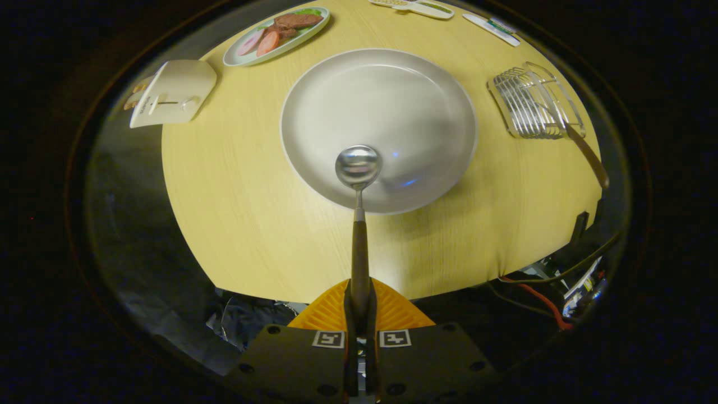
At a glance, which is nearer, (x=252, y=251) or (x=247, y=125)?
(x=247, y=125)

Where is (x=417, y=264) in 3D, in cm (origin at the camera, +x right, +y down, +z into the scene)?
(7.2, 8.5, 23.1)

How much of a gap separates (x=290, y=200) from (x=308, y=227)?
1.86 inches

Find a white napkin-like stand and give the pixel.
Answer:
(174, 93)

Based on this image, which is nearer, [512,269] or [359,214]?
[359,214]

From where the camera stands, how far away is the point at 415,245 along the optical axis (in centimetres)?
22.2

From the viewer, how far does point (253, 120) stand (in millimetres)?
188

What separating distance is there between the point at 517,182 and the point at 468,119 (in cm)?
12.3

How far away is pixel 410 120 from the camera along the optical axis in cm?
17.2

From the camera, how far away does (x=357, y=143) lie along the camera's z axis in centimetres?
18.6

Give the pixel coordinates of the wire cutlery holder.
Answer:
(533, 104)

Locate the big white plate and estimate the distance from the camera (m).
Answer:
(426,90), 0.153 m

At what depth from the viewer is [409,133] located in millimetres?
177

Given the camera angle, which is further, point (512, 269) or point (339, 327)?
point (512, 269)

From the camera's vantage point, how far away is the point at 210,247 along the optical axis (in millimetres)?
278

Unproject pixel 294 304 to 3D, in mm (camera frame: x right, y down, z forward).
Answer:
(-322, 506, 704)

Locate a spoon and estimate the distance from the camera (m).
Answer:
(359, 185), 0.172 m

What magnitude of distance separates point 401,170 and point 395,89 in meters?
0.109

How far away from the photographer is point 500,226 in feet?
0.658

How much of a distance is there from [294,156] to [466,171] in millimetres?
194

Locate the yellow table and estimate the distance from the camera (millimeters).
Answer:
[235, 213], 238 millimeters

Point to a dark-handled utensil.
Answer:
[586, 154]

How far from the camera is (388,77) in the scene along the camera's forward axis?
153 millimetres
